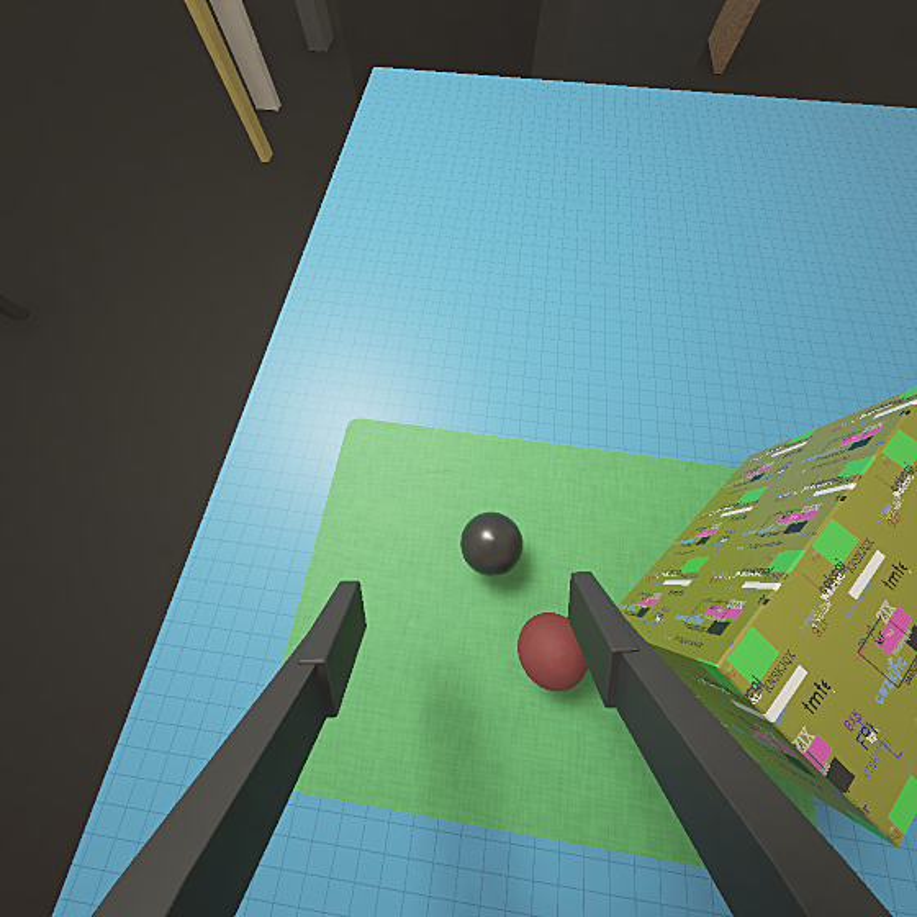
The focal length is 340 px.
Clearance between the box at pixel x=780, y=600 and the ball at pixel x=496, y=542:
6.6 centimetres
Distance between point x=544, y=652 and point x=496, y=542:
6.1 centimetres
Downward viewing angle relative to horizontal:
71 deg
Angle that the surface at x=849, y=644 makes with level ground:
0 deg
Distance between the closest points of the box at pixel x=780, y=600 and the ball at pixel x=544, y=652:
1.8 centimetres
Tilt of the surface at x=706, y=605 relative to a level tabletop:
90 deg
